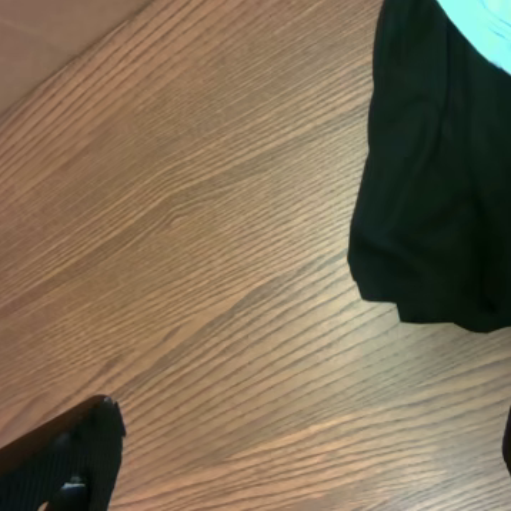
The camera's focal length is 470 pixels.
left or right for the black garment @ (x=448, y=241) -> right
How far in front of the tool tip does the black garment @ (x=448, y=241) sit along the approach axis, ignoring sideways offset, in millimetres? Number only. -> 218
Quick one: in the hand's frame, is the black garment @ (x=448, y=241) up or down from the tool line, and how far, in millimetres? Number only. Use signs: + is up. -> -53
